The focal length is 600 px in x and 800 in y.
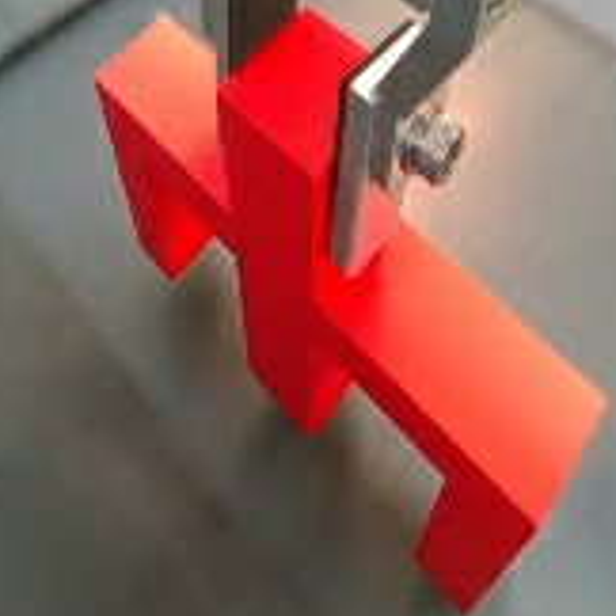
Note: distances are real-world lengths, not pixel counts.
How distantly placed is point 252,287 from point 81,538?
2.93 inches

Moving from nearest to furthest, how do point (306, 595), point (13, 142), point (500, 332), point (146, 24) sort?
point (500, 332) → point (306, 595) → point (13, 142) → point (146, 24)

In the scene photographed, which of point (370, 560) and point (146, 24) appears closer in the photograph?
point (370, 560)

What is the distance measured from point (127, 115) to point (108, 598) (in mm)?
115

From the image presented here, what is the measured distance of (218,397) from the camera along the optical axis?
0.227m

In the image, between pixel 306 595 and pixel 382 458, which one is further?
pixel 382 458

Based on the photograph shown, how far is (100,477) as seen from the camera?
16.9 centimetres

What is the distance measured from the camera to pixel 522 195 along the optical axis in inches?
10.69

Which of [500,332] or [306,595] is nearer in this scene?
[500,332]

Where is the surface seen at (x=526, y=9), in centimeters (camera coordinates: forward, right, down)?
(33.2, 11.9, -12.3)

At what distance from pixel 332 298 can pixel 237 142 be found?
0.132 ft

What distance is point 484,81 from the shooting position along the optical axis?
306 millimetres

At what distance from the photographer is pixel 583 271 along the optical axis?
0.253 meters

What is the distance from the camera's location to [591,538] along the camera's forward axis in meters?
0.204

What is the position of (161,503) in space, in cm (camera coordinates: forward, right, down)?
(17.7, -4.4, 4.4)

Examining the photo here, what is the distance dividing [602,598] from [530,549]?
0.023 meters

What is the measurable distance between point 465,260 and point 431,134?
0.140 meters

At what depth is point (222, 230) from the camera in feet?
0.613

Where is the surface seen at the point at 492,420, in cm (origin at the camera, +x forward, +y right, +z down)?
(14.9, 4.5, 2.1)

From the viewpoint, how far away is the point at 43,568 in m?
0.134

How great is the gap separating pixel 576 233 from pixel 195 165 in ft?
0.553

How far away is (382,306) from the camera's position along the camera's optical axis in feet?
0.531

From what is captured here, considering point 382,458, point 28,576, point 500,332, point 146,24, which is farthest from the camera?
point 146,24
